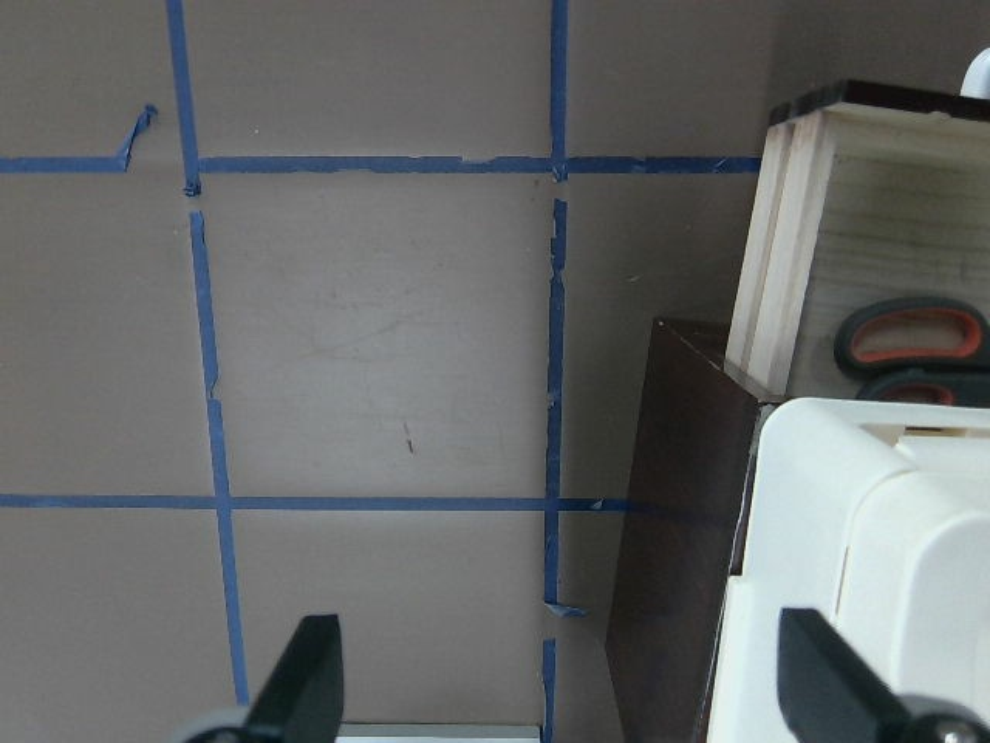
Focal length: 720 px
* **vertical aim offset for the scissors, gripper frame:** up 47 mm
* **lateral correction for the scissors:** right 200 mm
* **the scissors offset from the gripper tips along pointing direction:** 214 mm
